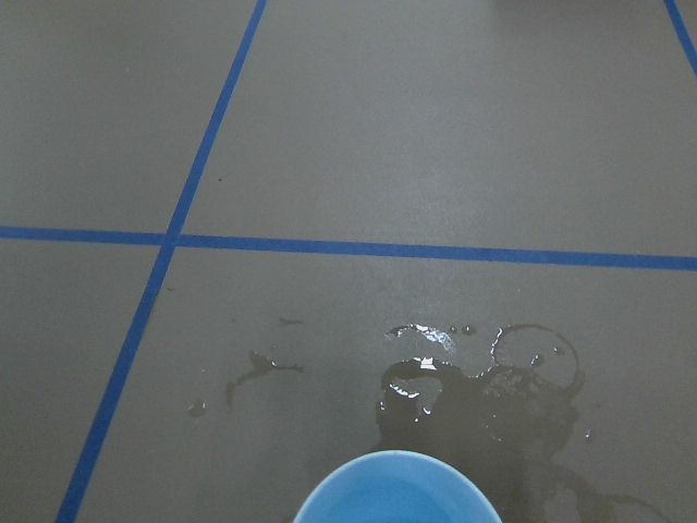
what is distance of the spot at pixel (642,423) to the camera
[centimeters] Around 26.0 cm
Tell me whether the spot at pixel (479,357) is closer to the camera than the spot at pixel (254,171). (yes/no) Yes
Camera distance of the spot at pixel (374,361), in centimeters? Around 28.6 cm
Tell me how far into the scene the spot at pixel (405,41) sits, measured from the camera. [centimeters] Around 45.5 cm
